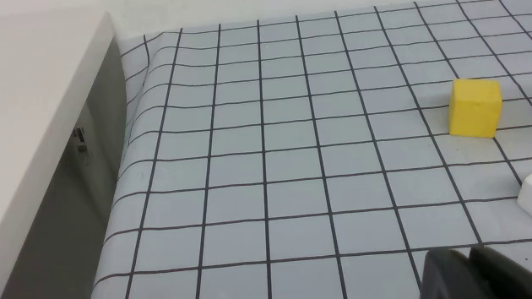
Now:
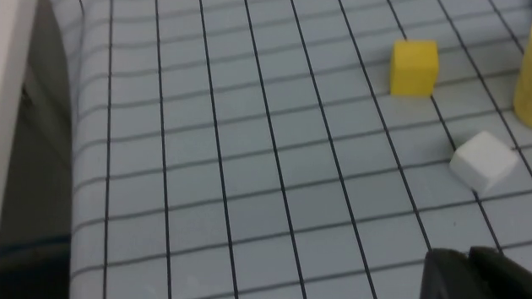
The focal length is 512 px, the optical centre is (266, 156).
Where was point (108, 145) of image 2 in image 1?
[154, 164]
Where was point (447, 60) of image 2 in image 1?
[509, 106]
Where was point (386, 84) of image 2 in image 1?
[445, 125]
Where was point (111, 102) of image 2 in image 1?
[163, 129]
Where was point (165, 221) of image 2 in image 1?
[201, 236]
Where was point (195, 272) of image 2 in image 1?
[227, 286]
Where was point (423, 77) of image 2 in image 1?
[485, 114]
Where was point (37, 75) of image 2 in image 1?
[96, 127]
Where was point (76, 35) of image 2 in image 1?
[138, 81]
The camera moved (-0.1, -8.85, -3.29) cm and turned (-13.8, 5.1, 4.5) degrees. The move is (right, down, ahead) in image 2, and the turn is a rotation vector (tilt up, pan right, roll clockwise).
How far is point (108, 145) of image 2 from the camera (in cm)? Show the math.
Match in image 1: (154, 164)
Lens distortion: small
Without the rotation = (154, 164) rotated by (13.8, -5.1, -4.5) degrees = (98, 49)
Disparity in y = 49 - 145 = -96 px
Pixels from centre = 49 - 156 = -107 px
Depth = (focal length * move down - pixels from centre * move ahead) / disparity = (512 * (-8.85) - (-107) * (-3.29)) / (-96) = (-4531.2 - 352.03) / (-96) = -4883.23 / (-96) = 50.9 cm
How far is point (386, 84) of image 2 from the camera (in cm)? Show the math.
Match in image 1: (445, 125)
Lens distortion: small
Without the rotation = (445, 125) rotated by (13.8, -5.1, -4.5) degrees = (394, -13)
Disparity in y = -13 - 84 = -97 px
Pixels from centre = -13 - 156 = -169 px
Depth = (focal length * move down - pixels from centre * move ahead) / disparity = (512 * (-8.85) - (-169) * (-3.29)) / (-97) = (-4531.2 - 556.01) / (-97) = -5087.21 / (-97) = 52.4 cm
